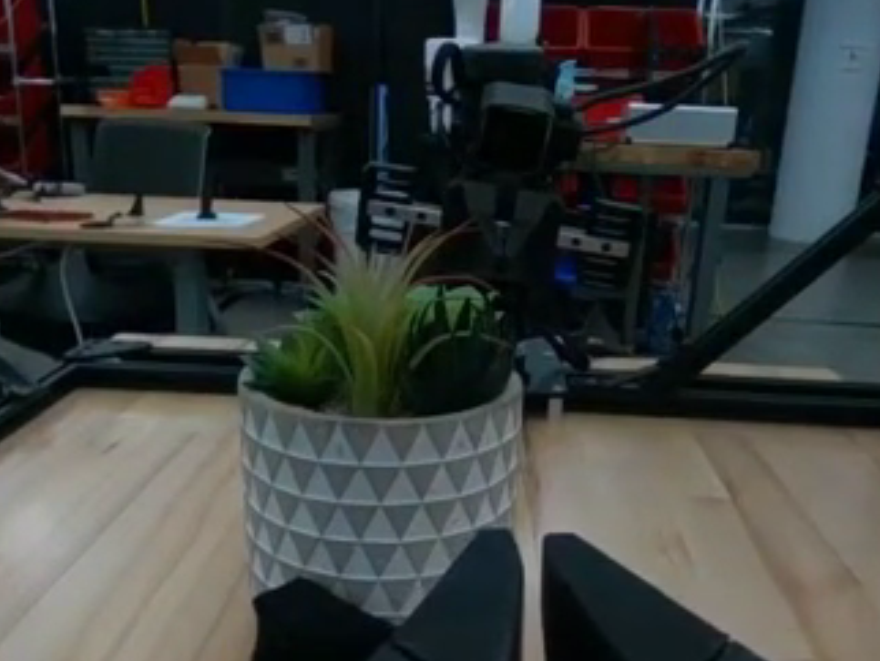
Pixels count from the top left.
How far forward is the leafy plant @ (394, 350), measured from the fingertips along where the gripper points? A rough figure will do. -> Estimated 27 centimeters.
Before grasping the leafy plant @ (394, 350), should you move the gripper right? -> No
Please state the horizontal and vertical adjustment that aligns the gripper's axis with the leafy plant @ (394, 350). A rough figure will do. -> It's 4 centimeters to the left and 4 centimeters down in the gripper's frame.
